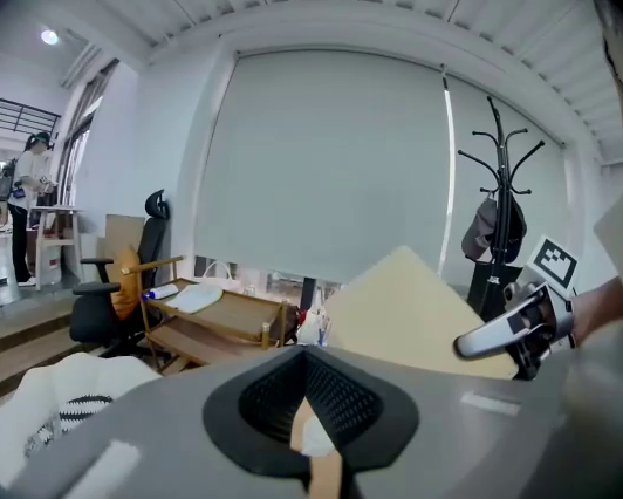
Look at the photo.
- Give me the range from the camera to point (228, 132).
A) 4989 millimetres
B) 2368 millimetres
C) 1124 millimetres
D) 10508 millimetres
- C
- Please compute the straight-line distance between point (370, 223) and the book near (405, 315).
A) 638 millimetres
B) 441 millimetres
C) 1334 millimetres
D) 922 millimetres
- D
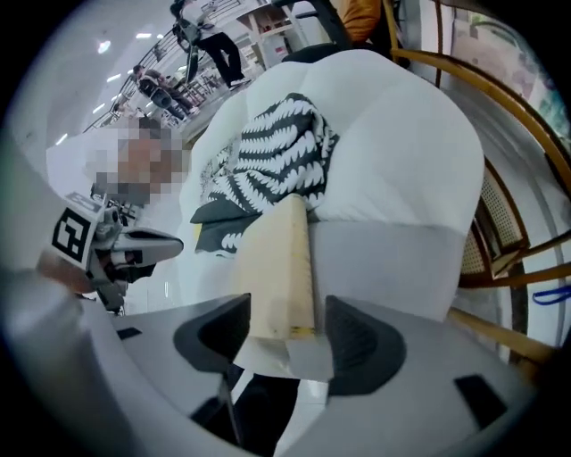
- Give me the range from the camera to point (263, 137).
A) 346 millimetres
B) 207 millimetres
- A
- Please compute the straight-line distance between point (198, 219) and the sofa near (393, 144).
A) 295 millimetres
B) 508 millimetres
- B
